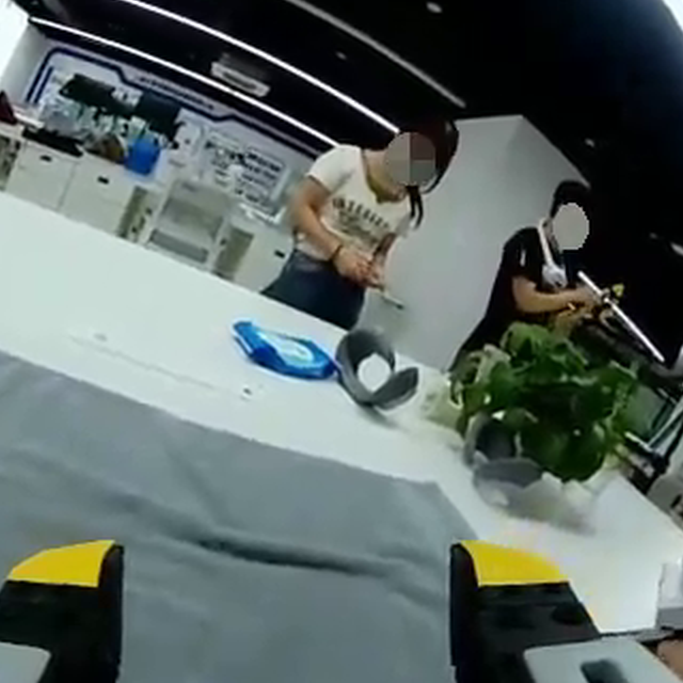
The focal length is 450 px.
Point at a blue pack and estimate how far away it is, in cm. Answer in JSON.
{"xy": [289, 355], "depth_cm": 75.0}
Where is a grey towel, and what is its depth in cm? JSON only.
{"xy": [316, 664], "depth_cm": 23.8}
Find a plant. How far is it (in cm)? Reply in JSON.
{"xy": [560, 398], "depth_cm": 67.5}
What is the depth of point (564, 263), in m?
1.64
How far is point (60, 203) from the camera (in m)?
2.37
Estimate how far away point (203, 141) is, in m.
5.56
